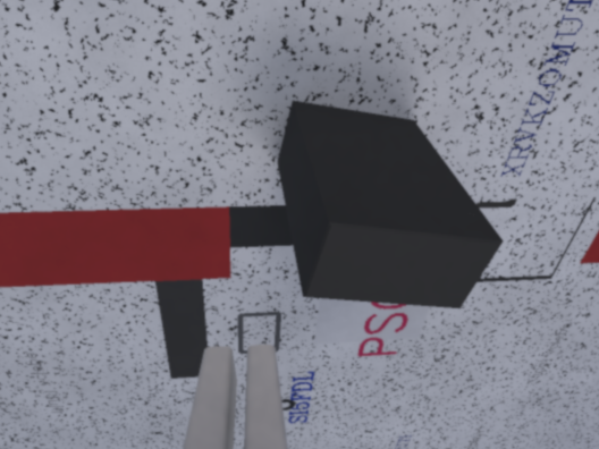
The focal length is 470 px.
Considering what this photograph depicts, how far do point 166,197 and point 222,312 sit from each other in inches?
3.84

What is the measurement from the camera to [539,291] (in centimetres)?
33.9

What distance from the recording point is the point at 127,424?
1.239 ft

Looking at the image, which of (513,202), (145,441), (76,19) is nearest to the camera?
(76,19)

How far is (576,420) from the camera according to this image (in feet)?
1.543

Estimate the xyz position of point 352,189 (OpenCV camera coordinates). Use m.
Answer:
(0.019, -0.012, 0.168)

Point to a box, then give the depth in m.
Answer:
(378,211), 0.161 m

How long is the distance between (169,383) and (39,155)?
0.202 metres

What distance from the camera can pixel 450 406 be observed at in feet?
1.391

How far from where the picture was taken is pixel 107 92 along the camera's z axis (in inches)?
8.12

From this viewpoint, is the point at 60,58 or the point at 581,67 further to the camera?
the point at 581,67

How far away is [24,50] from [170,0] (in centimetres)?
6.6

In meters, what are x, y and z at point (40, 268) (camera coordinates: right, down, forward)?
(-0.150, 0.025, 0.265)

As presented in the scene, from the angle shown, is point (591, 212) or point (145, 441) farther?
point (145, 441)

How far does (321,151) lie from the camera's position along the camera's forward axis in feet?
0.612

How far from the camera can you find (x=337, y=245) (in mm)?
155

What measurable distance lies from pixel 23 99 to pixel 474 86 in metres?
0.211

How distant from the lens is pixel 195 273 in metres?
0.284
